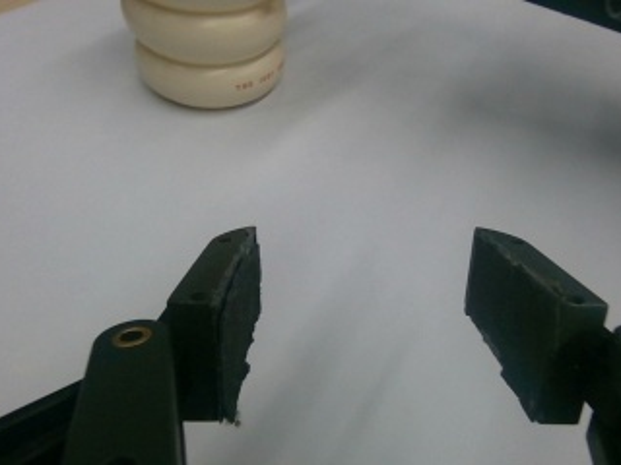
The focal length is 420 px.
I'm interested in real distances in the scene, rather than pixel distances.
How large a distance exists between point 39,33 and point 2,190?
165 millimetres

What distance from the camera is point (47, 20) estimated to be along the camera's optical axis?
1.122 feet

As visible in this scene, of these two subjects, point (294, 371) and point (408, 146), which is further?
point (408, 146)

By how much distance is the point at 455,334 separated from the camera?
208mm

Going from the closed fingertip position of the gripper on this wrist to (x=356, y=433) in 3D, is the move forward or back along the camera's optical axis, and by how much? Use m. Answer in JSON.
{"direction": "forward", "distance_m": 0.063}

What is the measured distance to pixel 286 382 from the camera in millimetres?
187

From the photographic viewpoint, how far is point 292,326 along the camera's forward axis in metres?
0.203

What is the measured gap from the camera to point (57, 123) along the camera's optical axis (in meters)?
0.272

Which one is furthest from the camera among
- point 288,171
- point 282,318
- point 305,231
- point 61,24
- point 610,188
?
point 61,24

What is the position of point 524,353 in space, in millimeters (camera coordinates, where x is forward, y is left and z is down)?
(78, -41, 23)

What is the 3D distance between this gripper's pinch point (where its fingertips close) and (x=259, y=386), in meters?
0.100

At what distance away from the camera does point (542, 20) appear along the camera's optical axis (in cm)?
43.2

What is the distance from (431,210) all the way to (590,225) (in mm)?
106

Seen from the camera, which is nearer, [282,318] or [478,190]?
[282,318]

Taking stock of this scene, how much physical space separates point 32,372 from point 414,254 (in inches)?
7.46

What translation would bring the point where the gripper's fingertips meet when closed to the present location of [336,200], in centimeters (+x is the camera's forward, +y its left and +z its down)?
(14.1, -0.2, -2.7)

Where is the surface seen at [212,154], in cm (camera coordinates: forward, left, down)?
(26.8, 6.1, -4.9)

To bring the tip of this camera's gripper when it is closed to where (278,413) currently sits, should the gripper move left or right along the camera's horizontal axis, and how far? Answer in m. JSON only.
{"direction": "left", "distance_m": 0.028}

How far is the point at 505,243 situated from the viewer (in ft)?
0.297

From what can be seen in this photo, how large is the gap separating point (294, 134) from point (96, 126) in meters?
0.126

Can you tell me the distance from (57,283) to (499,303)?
20.0 centimetres

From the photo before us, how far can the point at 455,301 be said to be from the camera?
0.719 ft

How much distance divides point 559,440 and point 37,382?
225mm

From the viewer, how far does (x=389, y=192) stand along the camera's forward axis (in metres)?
0.262

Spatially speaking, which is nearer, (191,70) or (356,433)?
(356,433)

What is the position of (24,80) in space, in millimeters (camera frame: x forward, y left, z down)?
(294, 195, -104)

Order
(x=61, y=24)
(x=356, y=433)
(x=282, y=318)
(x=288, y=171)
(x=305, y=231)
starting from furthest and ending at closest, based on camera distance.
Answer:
1. (x=61, y=24)
2. (x=288, y=171)
3. (x=305, y=231)
4. (x=282, y=318)
5. (x=356, y=433)
